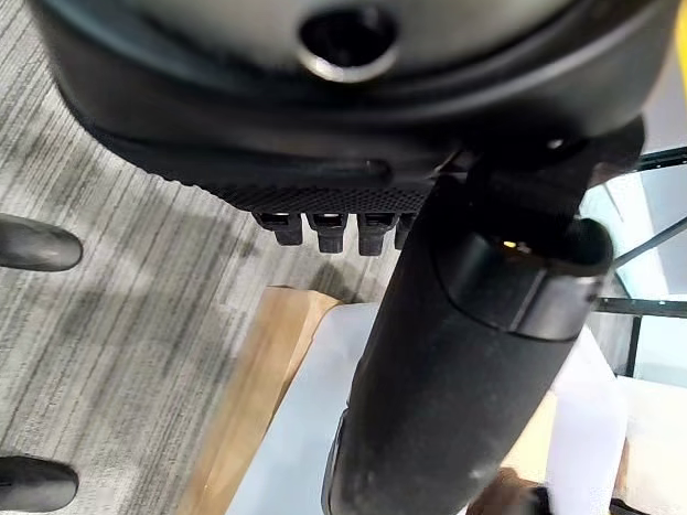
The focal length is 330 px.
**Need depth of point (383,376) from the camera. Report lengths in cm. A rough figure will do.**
It's 7 cm away.

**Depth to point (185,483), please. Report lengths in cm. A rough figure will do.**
Close to 53 cm.

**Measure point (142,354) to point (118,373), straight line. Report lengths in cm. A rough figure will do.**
~4 cm

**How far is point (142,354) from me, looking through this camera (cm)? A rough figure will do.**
Somewhere near 51 cm.

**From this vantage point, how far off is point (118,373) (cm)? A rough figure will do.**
49 cm, roughly.

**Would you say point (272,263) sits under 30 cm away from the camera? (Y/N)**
N

